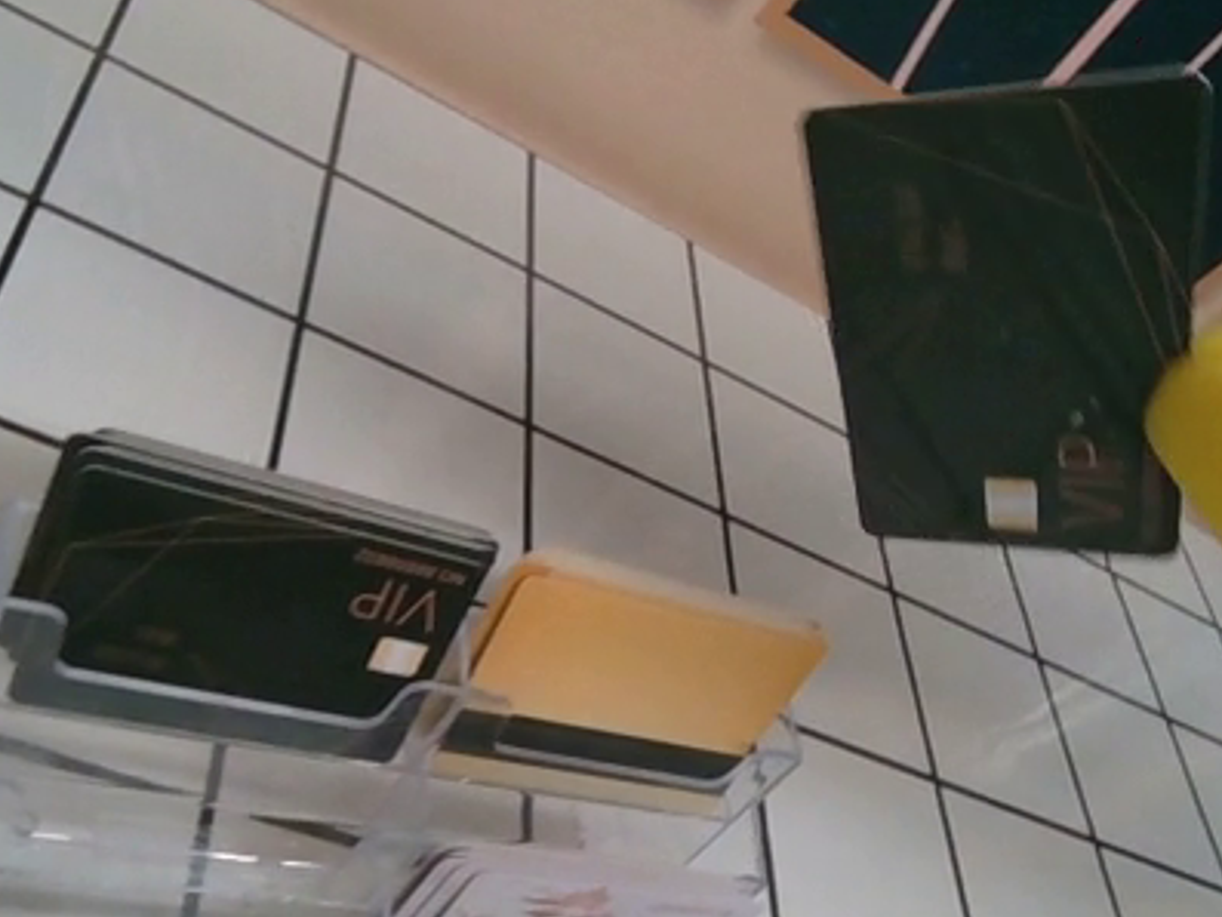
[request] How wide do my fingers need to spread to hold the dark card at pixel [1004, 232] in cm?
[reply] 5.2
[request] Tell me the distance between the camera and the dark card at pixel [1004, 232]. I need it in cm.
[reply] 17.8
